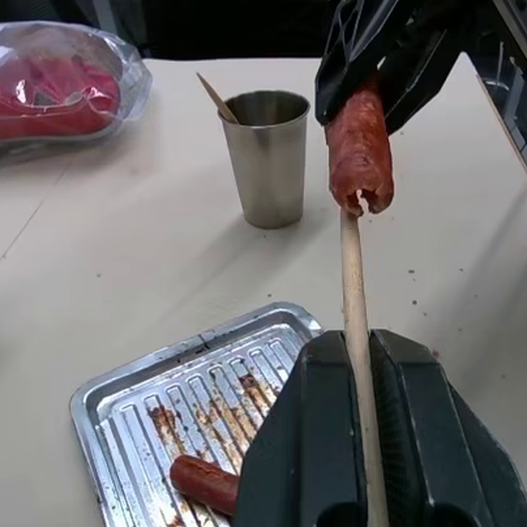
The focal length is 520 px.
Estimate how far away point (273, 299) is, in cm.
33.6
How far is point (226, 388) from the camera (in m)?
0.277
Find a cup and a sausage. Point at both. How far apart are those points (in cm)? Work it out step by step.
Cup: pixel (266, 144), depth ≈ 34.4 cm
Sausage: pixel (214, 488), depth ≈ 22.0 cm
Gap across the image ≈ 18.9 cm
Depth gap = 34.4 - 22.0 = 12.4 cm
Total distance = sqrt(gap across the image^2 + depth gap^2) = sqrt(18.9^2 + 12.4^2) = 22.6 cm
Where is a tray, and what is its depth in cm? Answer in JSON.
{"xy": [197, 397], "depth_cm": 27.2}
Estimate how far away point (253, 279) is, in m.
0.350
